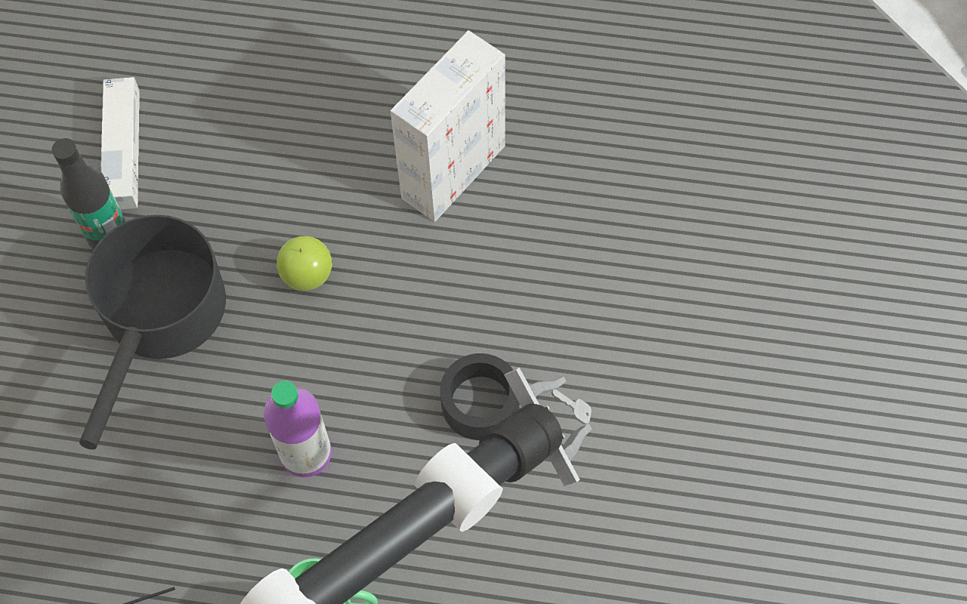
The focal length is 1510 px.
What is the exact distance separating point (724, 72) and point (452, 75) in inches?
18.77

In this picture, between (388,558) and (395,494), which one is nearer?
(388,558)

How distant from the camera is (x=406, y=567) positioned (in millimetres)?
1884

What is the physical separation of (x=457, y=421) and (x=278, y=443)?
232 millimetres

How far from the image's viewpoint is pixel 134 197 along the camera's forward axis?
6.870 feet

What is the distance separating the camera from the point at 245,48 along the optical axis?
7.285 ft

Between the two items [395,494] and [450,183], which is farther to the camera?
[450,183]

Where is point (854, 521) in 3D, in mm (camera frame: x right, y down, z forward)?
(469, 277, 1901)

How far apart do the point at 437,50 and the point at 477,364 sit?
1.724 feet

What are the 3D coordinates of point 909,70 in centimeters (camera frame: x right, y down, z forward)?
(62.0, -33.7, 218.9)

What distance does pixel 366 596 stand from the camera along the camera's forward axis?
1.78 m

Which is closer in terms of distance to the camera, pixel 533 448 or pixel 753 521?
pixel 533 448

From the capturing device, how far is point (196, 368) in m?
2.00

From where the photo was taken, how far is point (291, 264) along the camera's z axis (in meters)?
2.00

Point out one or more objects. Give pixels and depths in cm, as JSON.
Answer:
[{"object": "bottle", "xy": [86, 193], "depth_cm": 194.2}, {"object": "box", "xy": [121, 140], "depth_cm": 211.4}]

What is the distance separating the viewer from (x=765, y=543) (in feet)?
6.20

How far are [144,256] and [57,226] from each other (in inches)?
5.40

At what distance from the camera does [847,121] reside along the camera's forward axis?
7.065 ft
